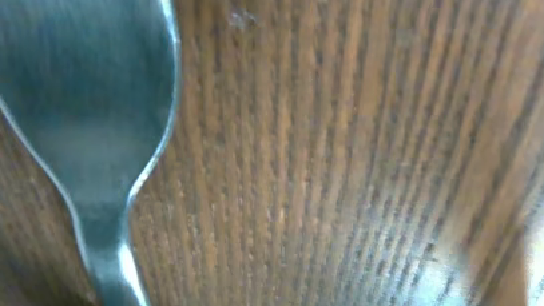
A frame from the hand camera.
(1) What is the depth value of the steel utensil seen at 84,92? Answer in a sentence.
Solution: In this image, the depth of the steel utensil seen at 84,92 is roughly 63 millimeters.
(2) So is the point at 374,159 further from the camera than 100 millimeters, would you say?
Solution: No.
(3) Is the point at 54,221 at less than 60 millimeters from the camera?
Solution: No.
